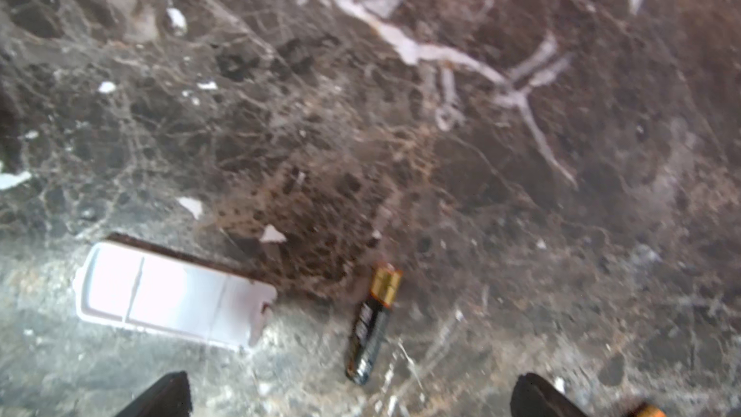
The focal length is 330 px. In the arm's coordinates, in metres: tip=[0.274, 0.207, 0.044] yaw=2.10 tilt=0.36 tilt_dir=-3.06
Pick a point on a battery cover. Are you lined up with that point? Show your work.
Battery cover: pixel (170, 295)
Going straight down, the gripper lands at: (331, 332)
Error right in the image ≈ -0.055 m
Error up in the image ≈ 0.021 m
Image right, in the arm's axes = (cos(yaw), sin(yaw)) = (cos(2.10), sin(2.10)) = (-0.505, 0.863)
Image up, in the arm's axes = (-sin(yaw), cos(yaw)) = (-0.863, -0.505)
Move = error right * image right + error up * image up = -0.055 * (-0.505, 0.863) + 0.021 * (-0.863, -0.505) = (0.010, -0.058) m
Target = tip + move = (0.274, 0.207) + (0.010, -0.058) = (0.284, 0.149) m
Length of the move = sqrt(0.010^2 + (-0.058)^2) = 0.059 m
Lined up (within 0.02 m)? 0.059 >= 0.02, so no
